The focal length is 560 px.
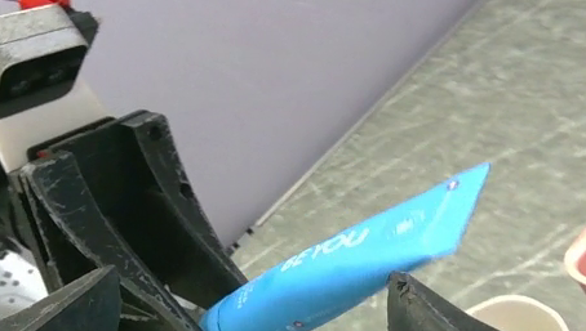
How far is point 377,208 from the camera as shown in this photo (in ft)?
2.260

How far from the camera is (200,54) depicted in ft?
2.500

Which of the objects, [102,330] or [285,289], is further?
[285,289]

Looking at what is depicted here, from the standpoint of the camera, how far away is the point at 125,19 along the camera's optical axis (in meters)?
0.709

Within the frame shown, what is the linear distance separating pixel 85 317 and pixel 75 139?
155 millimetres

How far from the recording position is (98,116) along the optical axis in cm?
28.2

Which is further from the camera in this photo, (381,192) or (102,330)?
(381,192)

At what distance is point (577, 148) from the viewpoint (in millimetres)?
575

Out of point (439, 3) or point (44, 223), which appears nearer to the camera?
point (44, 223)

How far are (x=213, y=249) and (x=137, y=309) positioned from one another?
46mm

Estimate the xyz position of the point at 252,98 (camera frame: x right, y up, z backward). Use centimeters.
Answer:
(-5.9, 9.5, -81.2)

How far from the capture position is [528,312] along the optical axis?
14.49 inches

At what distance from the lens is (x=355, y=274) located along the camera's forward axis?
179 mm

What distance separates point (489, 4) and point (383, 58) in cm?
16.7

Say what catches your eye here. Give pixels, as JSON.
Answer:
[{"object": "toothpaste", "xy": [346, 263]}]

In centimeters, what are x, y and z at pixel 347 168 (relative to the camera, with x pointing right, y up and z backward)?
(7.4, -0.5, -77.9)

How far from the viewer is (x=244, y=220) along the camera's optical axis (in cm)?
86.8

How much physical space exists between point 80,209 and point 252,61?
57.8cm
